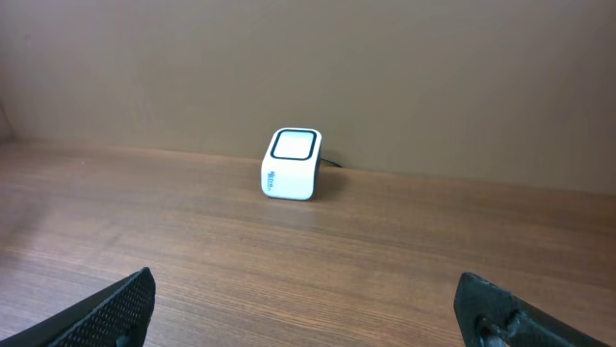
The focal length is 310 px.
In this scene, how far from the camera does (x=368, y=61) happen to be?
549 mm

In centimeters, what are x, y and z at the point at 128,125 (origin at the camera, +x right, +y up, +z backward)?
(-42.9, 11.3, -75.4)

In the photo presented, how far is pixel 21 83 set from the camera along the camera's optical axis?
2.586 ft

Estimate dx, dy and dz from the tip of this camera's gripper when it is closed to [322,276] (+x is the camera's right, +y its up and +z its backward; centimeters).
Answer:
(2.1, -8.6, -27.0)

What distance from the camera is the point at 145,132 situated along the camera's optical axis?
74.8 cm

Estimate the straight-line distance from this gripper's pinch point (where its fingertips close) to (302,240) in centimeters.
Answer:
33.7

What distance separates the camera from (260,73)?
61.1 centimetres

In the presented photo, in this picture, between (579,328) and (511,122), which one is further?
(511,122)

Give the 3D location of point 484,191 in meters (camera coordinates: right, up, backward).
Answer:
(0.316, -0.033, -0.547)

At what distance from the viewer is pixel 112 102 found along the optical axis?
0.738 m

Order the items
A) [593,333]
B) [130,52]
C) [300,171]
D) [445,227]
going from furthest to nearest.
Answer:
[130,52] > [300,171] > [445,227] > [593,333]

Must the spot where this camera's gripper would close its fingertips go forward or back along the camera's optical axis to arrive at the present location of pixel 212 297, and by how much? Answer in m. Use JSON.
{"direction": "forward", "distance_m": 0.240}

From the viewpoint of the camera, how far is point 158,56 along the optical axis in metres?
0.655

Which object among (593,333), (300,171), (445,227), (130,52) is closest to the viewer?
(593,333)

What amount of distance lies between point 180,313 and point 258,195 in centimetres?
25.4

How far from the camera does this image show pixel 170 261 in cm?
38.7

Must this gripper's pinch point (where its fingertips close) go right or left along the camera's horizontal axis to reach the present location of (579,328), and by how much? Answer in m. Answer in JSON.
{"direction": "right", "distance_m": 0.264}

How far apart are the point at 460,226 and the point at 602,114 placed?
300mm

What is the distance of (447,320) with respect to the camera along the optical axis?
30.6cm

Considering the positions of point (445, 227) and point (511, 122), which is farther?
point (511, 122)

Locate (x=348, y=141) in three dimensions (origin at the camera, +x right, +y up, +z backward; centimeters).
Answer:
(8.7, 6.2, -62.0)

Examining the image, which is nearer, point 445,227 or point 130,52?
point 445,227

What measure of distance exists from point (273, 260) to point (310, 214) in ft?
0.386

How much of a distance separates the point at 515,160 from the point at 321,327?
1.541 ft

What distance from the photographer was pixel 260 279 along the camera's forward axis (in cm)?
36.0

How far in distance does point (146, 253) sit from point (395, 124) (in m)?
0.457

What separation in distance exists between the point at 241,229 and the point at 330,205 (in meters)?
0.150
